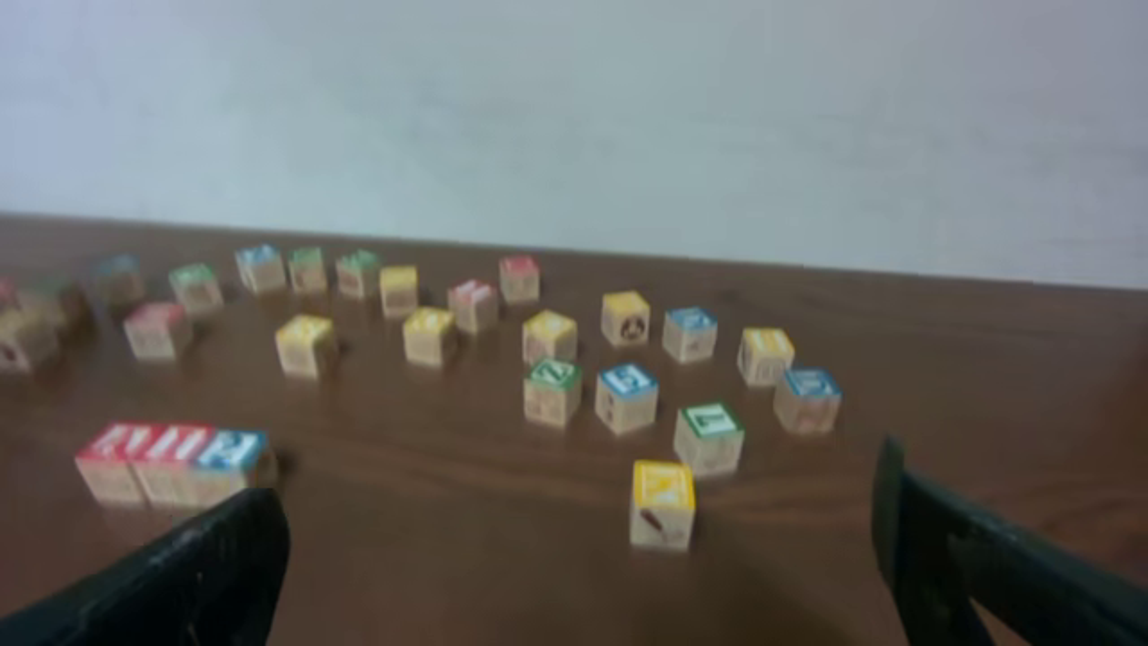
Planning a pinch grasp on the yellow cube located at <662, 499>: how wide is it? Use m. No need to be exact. 0.03
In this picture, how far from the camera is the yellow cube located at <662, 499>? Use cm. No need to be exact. 29
